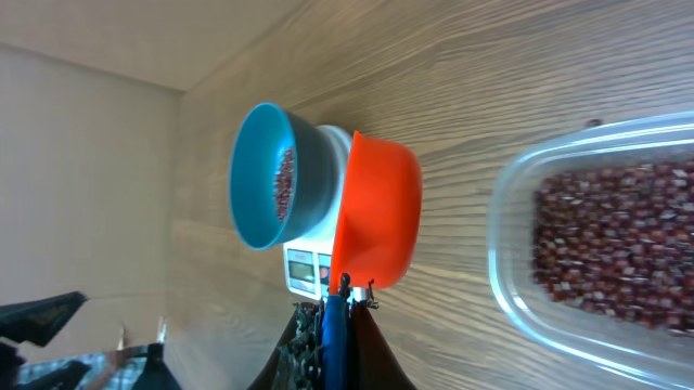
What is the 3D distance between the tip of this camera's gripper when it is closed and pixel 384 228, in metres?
0.037

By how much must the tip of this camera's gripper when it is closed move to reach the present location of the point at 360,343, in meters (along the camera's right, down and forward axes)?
(0.003, -0.005, -0.026)

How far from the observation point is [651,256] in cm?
19.1

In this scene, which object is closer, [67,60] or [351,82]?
[351,82]

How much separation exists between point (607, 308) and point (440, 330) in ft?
0.490

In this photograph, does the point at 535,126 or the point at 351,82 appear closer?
the point at 535,126

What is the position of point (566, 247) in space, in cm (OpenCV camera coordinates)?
(13.7, 3.3, 21.6)

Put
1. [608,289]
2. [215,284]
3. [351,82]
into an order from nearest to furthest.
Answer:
1. [608,289]
2. [351,82]
3. [215,284]

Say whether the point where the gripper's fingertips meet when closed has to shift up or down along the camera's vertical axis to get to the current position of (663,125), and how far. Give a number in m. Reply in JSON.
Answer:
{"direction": "up", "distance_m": 0.066}

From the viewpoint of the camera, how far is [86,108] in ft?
2.982

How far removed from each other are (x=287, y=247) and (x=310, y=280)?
0.213ft

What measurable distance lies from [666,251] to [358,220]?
182 millimetres

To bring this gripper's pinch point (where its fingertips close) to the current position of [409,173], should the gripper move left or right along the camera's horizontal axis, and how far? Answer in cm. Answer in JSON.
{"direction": "right", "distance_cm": 2.4}

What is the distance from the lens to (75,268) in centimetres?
92.4

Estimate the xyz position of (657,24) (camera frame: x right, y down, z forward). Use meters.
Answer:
(0.198, -0.107, 0.220)

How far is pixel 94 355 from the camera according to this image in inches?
37.89

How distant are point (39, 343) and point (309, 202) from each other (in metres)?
0.340

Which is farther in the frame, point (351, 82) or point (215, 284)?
point (215, 284)

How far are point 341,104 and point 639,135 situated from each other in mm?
341

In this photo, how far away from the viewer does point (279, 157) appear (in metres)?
0.479

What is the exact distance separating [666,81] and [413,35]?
0.738ft

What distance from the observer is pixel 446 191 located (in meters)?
0.330

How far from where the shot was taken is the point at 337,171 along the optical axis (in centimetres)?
38.9

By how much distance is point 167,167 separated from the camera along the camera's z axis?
3.494ft

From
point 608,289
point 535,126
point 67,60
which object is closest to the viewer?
point 608,289

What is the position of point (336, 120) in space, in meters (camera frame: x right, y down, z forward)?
(-0.010, -0.096, 0.465)

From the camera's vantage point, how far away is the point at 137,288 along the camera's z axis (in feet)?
3.357
